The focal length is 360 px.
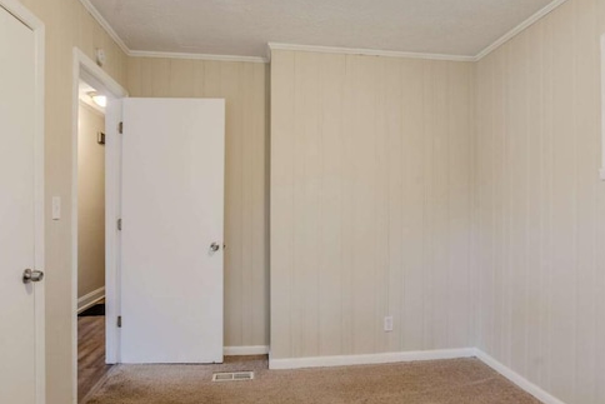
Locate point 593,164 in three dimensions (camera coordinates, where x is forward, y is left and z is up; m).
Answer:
(1.93, -1.58, 0.20)

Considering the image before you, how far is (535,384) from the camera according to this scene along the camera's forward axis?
230 centimetres

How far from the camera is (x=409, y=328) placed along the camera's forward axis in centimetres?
292

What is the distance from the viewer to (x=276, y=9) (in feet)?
7.75

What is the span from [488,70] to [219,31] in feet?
6.85

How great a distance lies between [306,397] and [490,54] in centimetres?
288

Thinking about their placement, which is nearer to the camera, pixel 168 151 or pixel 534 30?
pixel 534 30

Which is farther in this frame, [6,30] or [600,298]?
[600,298]

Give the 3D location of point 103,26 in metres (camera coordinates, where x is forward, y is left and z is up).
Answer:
(2.55, 1.36, 1.19)

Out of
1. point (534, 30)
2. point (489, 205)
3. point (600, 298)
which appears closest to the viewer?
point (600, 298)

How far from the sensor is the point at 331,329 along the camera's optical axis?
2859 millimetres

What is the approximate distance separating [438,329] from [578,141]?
174cm

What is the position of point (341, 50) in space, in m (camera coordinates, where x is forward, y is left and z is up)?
(2.90, -0.31, 1.20)

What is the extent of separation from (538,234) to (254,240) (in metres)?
2.11

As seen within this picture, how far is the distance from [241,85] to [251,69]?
6.5 inches

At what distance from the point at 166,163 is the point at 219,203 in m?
0.51

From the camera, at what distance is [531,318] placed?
92.8 inches

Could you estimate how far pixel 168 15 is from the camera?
247 cm

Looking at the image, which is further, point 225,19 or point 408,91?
point 408,91

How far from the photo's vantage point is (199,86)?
3.10 metres

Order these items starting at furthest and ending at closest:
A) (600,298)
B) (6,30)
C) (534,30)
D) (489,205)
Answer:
(489,205)
(534,30)
(600,298)
(6,30)

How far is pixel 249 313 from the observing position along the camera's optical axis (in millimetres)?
3103

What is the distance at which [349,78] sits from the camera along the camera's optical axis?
2920 mm
